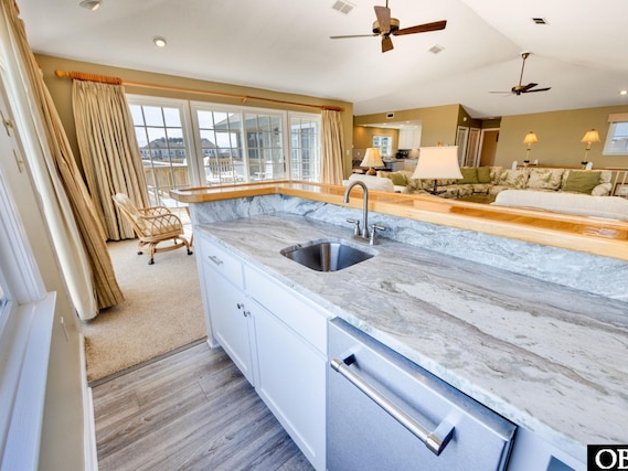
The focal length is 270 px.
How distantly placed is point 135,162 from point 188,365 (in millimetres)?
3477

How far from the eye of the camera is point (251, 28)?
330 centimetres

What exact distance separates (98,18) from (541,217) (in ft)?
13.4

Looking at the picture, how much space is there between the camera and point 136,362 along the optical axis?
5.79 ft

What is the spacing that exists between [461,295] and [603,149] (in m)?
8.79

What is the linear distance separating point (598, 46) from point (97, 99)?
6.58 meters

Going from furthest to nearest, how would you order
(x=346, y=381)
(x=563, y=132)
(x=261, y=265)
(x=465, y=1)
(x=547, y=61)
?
(x=563, y=132) → (x=547, y=61) → (x=465, y=1) → (x=261, y=265) → (x=346, y=381)

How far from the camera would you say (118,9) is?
2715 millimetres

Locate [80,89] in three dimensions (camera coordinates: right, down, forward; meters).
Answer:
(-2.95, -1.84, 3.57)

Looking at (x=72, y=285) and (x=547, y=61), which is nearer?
(x=72, y=285)

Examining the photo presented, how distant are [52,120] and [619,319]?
10.1ft

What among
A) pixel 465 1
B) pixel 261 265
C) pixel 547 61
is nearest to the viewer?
pixel 261 265

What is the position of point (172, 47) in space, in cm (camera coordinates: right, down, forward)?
(-176, -235, 350)

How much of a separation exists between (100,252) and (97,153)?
2371mm

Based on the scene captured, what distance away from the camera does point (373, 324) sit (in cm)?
68

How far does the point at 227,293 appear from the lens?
4.80ft

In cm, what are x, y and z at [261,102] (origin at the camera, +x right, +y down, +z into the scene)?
(-97, -246, 510)

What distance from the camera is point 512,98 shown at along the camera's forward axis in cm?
670

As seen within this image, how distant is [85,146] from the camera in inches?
146

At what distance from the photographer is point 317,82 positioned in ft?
16.6

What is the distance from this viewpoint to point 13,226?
1039 millimetres

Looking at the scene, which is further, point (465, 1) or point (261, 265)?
point (465, 1)

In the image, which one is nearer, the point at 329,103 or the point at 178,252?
the point at 178,252
